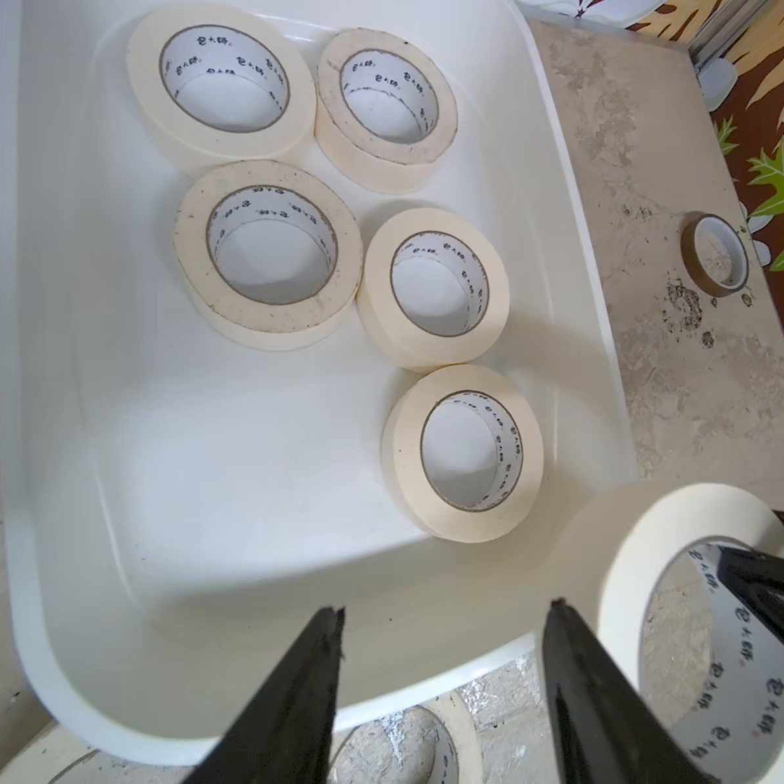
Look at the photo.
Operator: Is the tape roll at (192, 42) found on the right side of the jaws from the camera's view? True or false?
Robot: false
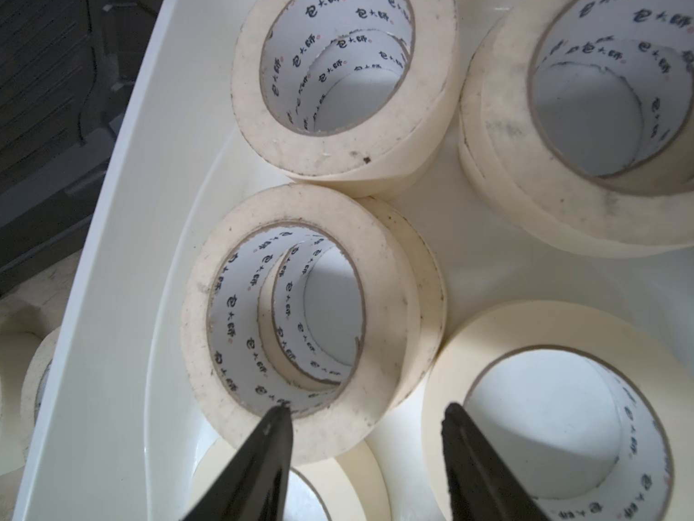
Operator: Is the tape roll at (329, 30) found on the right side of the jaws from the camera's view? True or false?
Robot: false
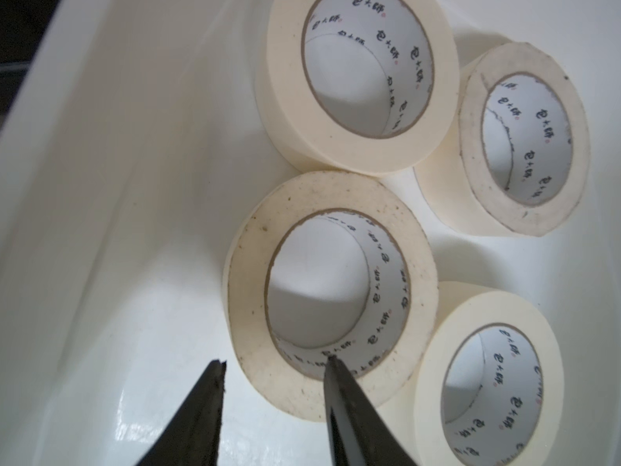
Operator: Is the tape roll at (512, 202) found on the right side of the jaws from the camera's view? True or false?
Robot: true
